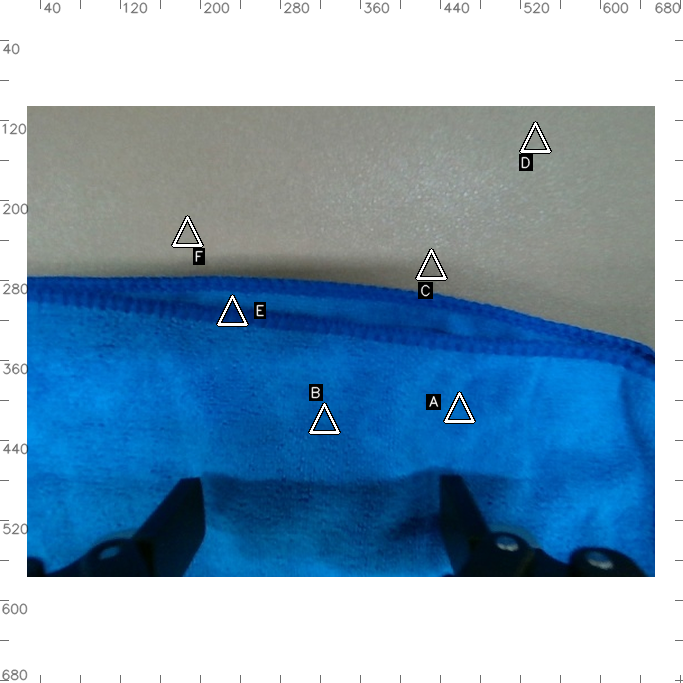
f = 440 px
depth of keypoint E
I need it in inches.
Around 5.7 in.
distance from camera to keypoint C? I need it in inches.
Around 5.7 in.
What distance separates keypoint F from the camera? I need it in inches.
Around 5.7 in.
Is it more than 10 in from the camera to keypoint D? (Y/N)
N.
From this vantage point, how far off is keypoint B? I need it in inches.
Around 5.9 in.
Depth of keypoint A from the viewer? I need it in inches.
Around 5.8 in.
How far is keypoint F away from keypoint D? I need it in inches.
Around 4.6 in.
